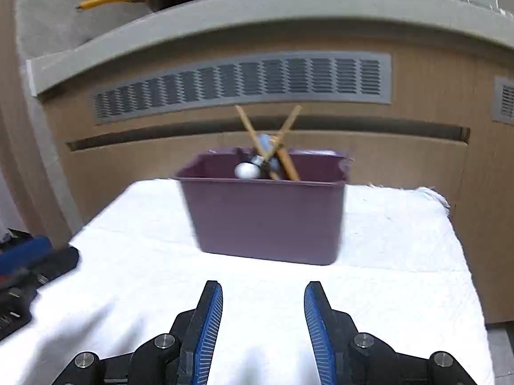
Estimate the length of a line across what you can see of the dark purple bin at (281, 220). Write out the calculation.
True size ≈ 17.6 cm
Edge pixels: (183, 192), (342, 210)
Apparent size = √((342 − 183)² + (210 − 192)²) = 160 px
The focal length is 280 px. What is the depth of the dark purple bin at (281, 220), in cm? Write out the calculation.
Depth = focal length × true size / apparent size = 280 × 17.6 / 160 = 30.8 cm
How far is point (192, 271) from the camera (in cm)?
32.0
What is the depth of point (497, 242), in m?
0.43
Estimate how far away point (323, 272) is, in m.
0.30
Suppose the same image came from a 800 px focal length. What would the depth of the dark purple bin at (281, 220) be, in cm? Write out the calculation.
Depth = focal length × true size / apparent size = 800 × 17.6 / 160 = 88.0 cm
